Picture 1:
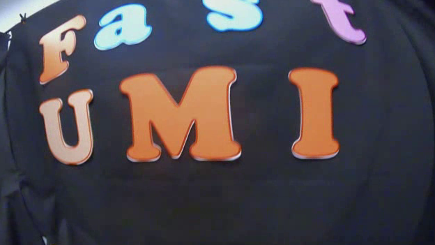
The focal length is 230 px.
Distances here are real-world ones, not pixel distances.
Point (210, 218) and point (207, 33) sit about 645mm from each other.
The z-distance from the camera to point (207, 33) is 642mm.
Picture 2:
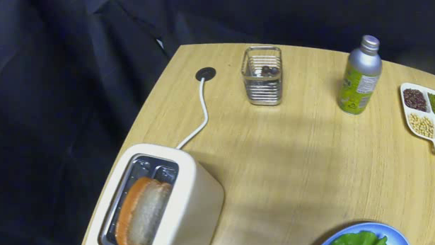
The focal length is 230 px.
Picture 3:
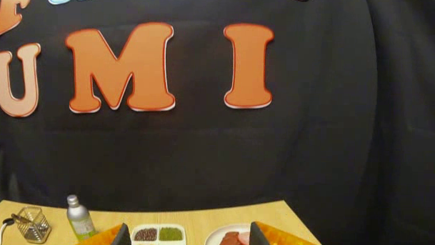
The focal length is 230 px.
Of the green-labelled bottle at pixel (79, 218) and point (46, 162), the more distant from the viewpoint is point (46, 162).
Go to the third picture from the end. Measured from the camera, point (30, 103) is 784mm away.
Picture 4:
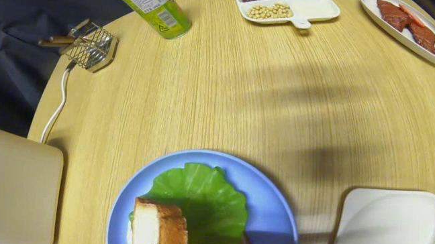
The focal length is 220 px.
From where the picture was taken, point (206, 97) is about 281mm away.
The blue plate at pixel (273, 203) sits 173mm from the camera.
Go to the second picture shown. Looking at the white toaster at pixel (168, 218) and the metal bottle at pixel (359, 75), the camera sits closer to the white toaster.
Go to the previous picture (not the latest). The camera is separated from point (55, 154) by 720mm.
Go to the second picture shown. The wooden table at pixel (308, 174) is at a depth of 391mm.
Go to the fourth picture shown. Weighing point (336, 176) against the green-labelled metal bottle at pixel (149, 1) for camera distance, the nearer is point (336, 176).
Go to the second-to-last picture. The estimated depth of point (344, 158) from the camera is 763mm.
